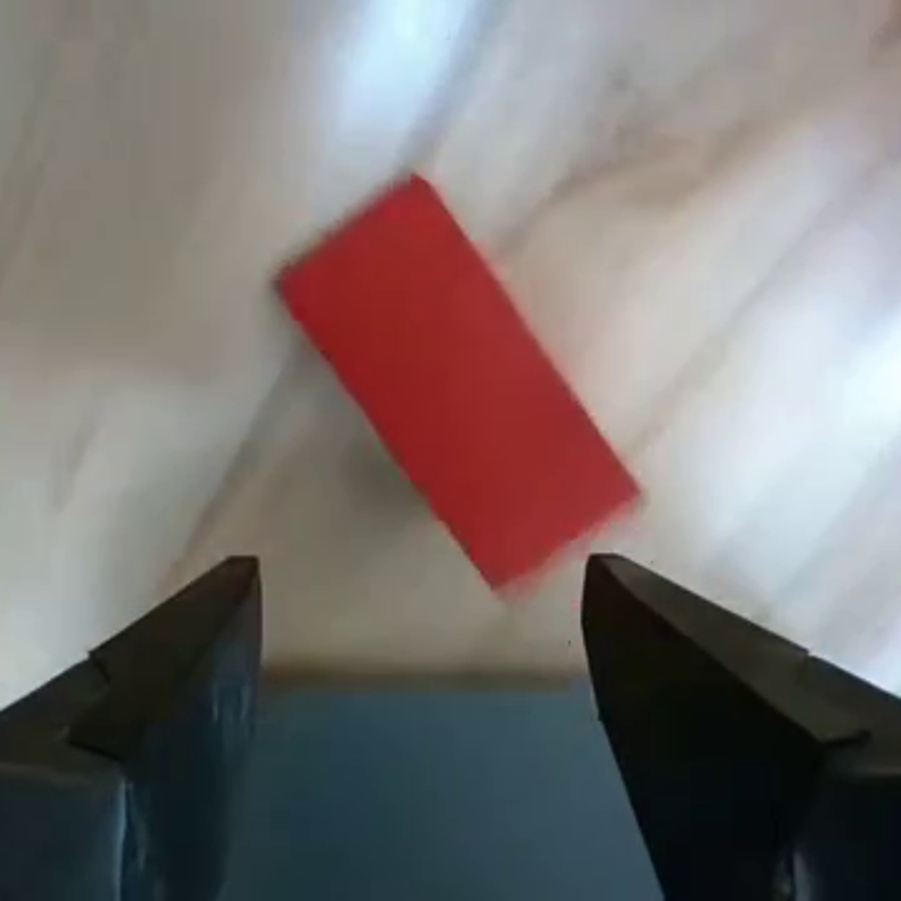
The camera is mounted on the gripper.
### How wide is the red block at pixel (394, 296), so I know how far to open the claw?
[A] 61 mm [B] 15 mm [C] 7 mm [D] 30 mm
[D] 30 mm

### So how long's the red block at pixel (394, 296)?
[A] 133 mm [B] 68 mm
[B] 68 mm

### Depth estimate for the red block at pixel (394, 296), please.
[A] 278 mm [B] 88 mm [C] 190 mm [D] 129 mm
[D] 129 mm

